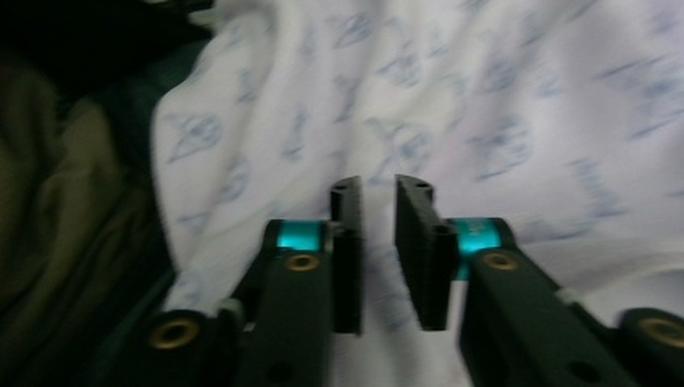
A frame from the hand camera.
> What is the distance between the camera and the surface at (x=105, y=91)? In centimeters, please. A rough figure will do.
33
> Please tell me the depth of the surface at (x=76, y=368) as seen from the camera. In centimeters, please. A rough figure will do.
22
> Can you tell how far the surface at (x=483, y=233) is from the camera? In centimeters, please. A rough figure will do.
8
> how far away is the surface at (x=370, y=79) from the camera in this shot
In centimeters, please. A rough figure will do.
17
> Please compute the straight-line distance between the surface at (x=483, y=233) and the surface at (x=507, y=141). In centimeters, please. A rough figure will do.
8
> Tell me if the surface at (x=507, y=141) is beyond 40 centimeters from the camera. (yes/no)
no
